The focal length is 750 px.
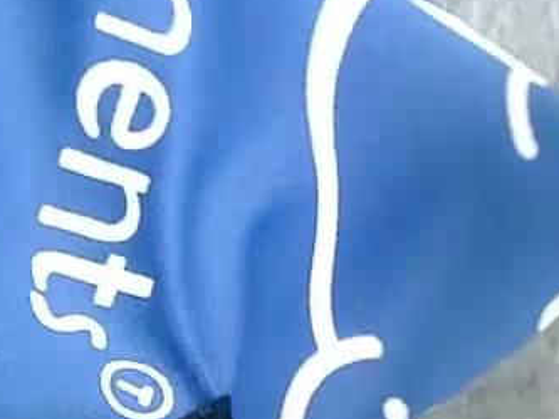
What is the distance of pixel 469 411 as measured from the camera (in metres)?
0.177

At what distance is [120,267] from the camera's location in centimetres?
13.7

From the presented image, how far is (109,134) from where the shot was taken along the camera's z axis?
5.31 inches

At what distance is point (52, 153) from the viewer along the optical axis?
13.5 cm

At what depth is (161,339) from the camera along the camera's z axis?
0.450 feet

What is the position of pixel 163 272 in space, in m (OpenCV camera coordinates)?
(-0.021, 0.011, 0.136)

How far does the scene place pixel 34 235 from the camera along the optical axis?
13.7 centimetres

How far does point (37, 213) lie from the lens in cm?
13.6

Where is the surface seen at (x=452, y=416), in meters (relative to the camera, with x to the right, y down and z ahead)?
(0.042, 0.050, 0.177)

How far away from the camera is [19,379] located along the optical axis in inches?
5.50

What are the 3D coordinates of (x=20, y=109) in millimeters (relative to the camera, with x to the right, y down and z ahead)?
(-44, -17, 133)

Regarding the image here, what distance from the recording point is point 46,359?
5.47 inches
